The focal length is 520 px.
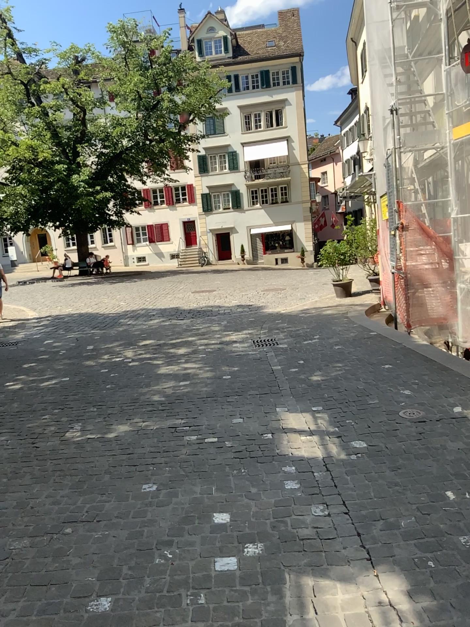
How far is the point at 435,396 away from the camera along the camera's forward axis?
14.5 ft

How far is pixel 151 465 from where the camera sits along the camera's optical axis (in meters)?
3.58

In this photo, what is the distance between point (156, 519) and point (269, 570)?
2.56 ft

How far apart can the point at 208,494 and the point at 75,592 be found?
99 centimetres

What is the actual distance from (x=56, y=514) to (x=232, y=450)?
49.8 inches

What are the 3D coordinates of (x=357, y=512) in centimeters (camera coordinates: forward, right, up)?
(279, 65, -107)

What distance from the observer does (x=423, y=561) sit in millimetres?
2334

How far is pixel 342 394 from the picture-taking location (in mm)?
4762

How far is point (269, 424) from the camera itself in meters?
4.24

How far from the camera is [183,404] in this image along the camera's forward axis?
192 inches

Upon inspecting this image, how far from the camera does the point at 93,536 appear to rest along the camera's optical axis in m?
2.74

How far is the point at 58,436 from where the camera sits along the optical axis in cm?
427

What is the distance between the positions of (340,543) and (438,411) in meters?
1.94

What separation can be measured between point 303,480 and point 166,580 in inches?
45.9

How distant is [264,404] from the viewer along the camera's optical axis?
15.5 feet

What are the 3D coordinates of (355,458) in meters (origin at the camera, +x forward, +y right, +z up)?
(3.46, 0.79, -0.97)

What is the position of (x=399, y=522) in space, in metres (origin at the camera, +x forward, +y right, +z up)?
(2.65, 0.83, -1.06)
